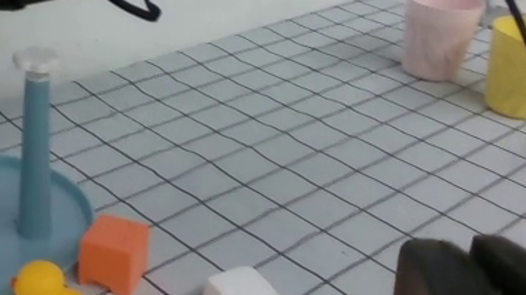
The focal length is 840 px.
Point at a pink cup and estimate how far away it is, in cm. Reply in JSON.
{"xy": [441, 33], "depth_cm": 96.0}
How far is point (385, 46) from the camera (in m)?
1.10
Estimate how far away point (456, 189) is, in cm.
74.6
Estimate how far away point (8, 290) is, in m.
0.56
